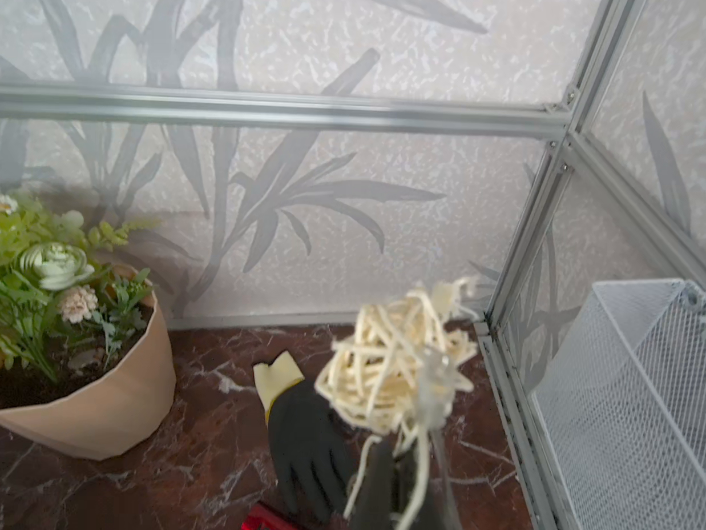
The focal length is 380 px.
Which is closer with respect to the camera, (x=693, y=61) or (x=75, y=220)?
(x=693, y=61)

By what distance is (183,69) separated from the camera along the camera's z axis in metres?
0.464

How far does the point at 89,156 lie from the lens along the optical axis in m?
0.540

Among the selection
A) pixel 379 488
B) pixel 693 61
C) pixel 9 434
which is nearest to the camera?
pixel 379 488

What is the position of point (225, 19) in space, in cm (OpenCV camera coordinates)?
(-13.9, -25.4, 42.7)

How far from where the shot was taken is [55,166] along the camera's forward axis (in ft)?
1.804

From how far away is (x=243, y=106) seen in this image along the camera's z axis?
46.8 centimetres

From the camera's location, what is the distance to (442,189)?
1.912 ft

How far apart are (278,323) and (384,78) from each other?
44.8 centimetres

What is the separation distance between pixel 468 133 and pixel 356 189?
0.186 metres

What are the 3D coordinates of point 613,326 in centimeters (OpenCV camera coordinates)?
(20.7, 4.6, 28.8)

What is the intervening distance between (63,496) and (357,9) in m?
0.671

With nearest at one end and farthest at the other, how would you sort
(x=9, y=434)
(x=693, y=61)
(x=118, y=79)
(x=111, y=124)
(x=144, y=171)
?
1. (x=693, y=61)
2. (x=118, y=79)
3. (x=111, y=124)
4. (x=144, y=171)
5. (x=9, y=434)

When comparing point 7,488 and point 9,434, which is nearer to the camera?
point 7,488

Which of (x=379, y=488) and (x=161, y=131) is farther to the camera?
(x=161, y=131)

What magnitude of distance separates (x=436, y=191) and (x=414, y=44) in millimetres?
209

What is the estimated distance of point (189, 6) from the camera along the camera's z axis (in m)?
0.419

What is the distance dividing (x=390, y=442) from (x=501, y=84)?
19.33 inches

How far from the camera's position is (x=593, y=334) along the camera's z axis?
0.316 m

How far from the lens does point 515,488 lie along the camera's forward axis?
1.795ft

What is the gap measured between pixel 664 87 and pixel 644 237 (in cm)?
14.7

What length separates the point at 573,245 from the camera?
52.6 centimetres

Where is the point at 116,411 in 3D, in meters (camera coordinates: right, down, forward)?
(-0.276, 0.159, 0.502)
